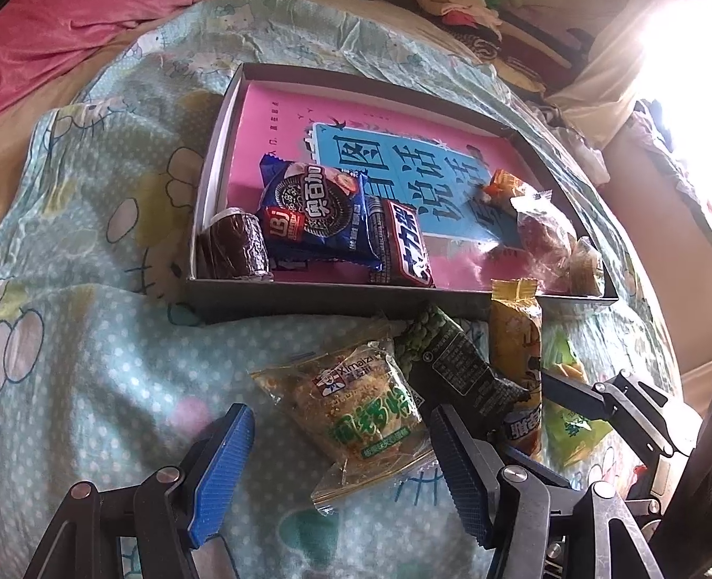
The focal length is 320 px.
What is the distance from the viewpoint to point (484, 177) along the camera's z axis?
27.3 centimetres

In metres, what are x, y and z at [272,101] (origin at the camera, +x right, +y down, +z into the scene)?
(-0.068, -0.161, 0.234)

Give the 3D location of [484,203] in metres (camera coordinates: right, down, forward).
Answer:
(0.107, -0.074, 0.249)

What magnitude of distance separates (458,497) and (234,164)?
0.206 metres

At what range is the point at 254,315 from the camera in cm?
13.4

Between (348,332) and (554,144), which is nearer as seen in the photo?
(348,332)

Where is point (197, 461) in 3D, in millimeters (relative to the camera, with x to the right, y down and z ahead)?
(-45, 48, 74)

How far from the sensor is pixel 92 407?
86 millimetres

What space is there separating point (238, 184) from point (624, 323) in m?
0.383

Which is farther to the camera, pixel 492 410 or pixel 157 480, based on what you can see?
pixel 492 410

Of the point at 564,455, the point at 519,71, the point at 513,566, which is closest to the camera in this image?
the point at 513,566

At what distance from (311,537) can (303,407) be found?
5.7 cm

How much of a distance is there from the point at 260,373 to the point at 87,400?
0.242ft

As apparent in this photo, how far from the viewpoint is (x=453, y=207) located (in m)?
0.228

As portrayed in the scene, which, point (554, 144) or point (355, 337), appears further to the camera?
point (554, 144)

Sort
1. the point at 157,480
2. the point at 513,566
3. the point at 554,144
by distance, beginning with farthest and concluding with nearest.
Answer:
1. the point at 554,144
2. the point at 157,480
3. the point at 513,566

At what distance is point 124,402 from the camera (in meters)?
0.093

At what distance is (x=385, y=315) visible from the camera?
153mm

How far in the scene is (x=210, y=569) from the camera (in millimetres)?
82

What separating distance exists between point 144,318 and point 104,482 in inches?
2.76

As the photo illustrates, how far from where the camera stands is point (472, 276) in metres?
0.196

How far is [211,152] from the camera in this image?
15.2cm

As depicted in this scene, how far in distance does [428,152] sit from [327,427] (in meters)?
0.240
